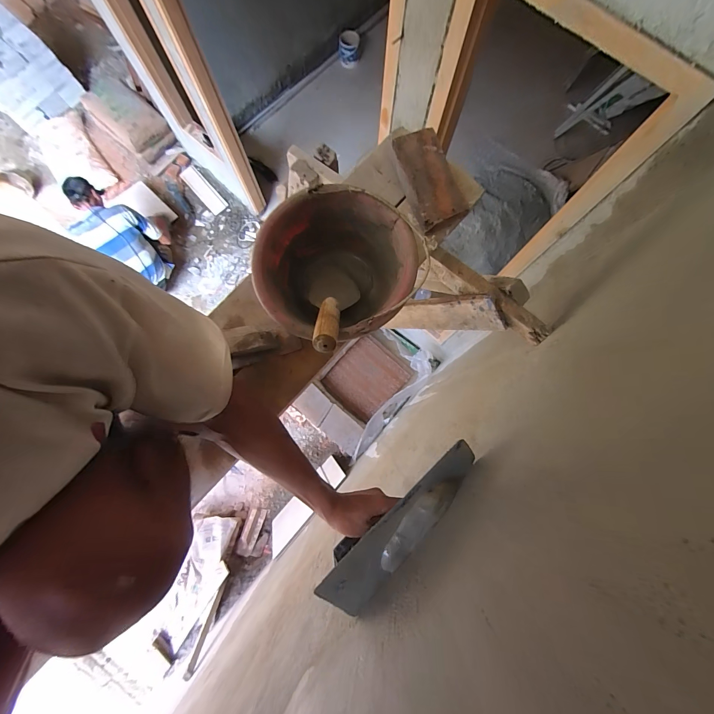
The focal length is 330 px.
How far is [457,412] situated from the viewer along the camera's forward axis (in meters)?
0.890

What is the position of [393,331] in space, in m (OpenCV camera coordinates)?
(0.283, -0.199, 2.569)

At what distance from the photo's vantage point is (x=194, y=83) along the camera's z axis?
1.945m

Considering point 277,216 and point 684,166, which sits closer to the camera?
point 277,216

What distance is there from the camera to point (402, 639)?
34.9cm

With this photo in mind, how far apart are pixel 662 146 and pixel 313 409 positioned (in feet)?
7.015

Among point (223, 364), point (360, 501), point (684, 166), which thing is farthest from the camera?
point (684, 166)

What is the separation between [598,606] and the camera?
20.4 centimetres

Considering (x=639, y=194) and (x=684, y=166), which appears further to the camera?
(x=639, y=194)

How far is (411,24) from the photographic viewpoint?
81.4 cm

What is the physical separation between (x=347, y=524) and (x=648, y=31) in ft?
3.027

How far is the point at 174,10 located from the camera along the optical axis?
152.8cm

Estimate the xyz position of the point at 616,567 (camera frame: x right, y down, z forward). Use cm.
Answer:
(16.9, 13.8, 21.5)

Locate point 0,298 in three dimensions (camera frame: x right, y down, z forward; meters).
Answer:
(-0.183, -0.030, 0.169)

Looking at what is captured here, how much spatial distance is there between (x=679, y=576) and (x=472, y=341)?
5.535ft

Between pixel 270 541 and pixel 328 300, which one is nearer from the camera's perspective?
pixel 328 300

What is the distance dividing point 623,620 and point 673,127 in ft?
2.756

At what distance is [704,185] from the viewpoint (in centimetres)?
62.2

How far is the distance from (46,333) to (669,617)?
0.374 metres

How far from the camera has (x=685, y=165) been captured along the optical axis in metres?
0.629

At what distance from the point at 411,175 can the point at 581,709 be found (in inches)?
28.92

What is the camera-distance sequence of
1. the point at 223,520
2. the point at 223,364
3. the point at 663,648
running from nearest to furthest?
1. the point at 663,648
2. the point at 223,364
3. the point at 223,520

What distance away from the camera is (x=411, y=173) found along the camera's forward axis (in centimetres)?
65.8
